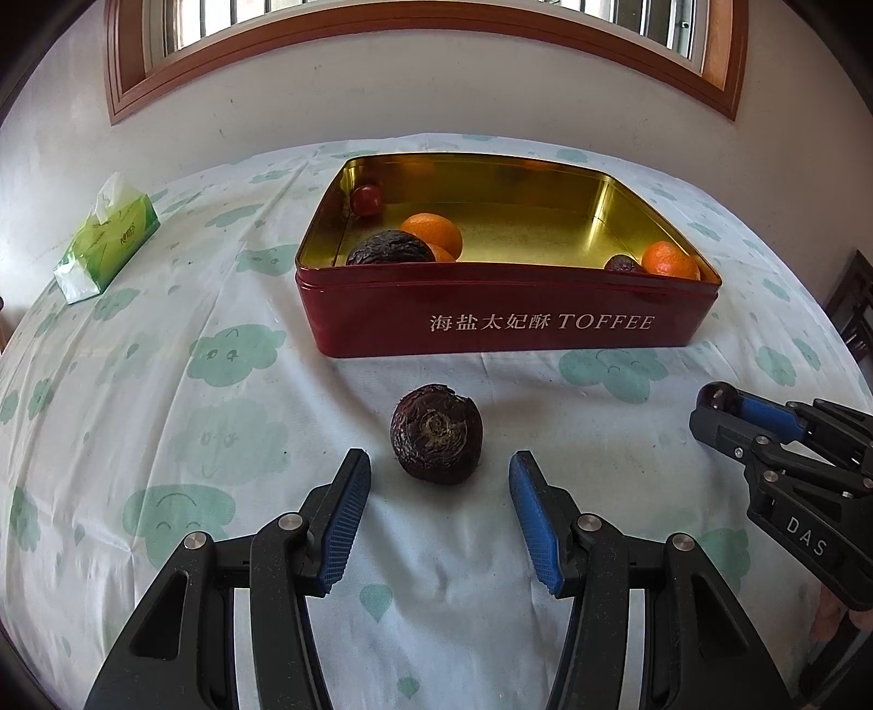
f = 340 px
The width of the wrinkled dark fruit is 3.4 centimeters.
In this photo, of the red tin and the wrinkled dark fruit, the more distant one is the red tin.
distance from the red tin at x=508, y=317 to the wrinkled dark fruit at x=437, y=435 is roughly 6.6 centimeters
